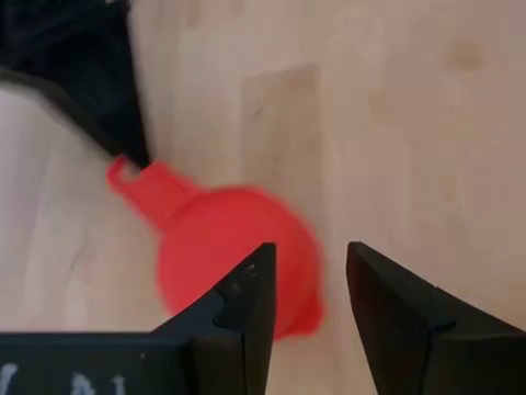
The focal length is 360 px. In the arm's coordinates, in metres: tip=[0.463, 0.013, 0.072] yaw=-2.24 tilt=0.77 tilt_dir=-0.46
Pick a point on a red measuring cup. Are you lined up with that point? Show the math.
Red measuring cup: at (216, 223)
Where the gripper would land if it went straight down: (334, 295)
Error right in the picture ≈ -0.045 m
Error up in the picture ≈ 0.025 m
Picture right, in the arm's axes = (cos(yaw), sin(yaw)) = (cos(-2.24), sin(-2.24)) = (-0.620, -0.784)
Picture up, in the arm's axes = (-sin(yaw), cos(yaw)) = (0.784, -0.620)
Move = error right × picture right + error up × picture up = -0.045 × (-0.620, -0.784) + 0.025 × (0.784, -0.620) = (0.048, 0.020) m
Goal = tip + move = (0.463, 0.013) + (0.048, 0.020) = (0.511, 0.033) m
Length of the move = √(0.048² + 0.020²) = 0.052 m
Lined up (within 0.02 m)? 0.052 ≥ 0.02, so no
